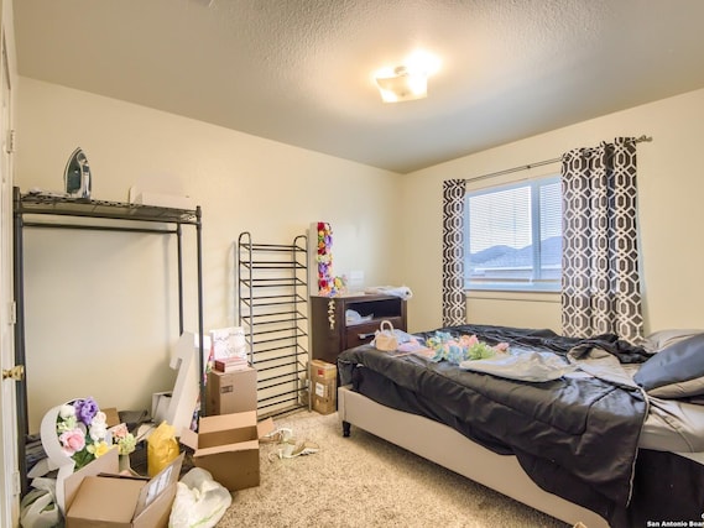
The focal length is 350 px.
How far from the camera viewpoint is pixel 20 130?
2.17 metres

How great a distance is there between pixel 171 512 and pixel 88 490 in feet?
1.23

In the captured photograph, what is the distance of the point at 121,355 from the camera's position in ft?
8.05

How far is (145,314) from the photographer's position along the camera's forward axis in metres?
2.56

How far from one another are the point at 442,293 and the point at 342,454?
7.16ft

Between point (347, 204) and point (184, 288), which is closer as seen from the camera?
point (184, 288)

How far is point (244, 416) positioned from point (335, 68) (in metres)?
2.28

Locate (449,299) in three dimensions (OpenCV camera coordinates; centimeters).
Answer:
(107, 39, 382)

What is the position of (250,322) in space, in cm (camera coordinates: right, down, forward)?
(-86, 50, 301)

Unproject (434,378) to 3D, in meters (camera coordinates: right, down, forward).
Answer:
(0.48, 0.66, 2.00)

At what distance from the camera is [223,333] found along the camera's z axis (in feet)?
9.14

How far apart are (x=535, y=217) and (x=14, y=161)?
12.8 feet

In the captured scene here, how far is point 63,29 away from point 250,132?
57.0 inches

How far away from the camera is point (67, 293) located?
7.45 ft

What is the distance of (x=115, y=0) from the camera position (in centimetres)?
158

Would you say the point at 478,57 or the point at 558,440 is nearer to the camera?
the point at 558,440

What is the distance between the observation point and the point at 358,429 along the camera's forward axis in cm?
276

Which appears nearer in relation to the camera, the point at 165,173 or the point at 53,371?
the point at 53,371

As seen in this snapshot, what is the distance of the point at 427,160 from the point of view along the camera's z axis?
3.96m

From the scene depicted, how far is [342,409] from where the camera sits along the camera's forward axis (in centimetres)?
260

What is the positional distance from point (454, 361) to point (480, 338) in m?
0.76

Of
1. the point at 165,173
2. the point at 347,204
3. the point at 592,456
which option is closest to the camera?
the point at 592,456

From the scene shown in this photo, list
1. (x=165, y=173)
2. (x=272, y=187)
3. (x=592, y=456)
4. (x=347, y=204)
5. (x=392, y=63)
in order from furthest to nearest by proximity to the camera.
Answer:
(x=347, y=204), (x=272, y=187), (x=165, y=173), (x=392, y=63), (x=592, y=456)
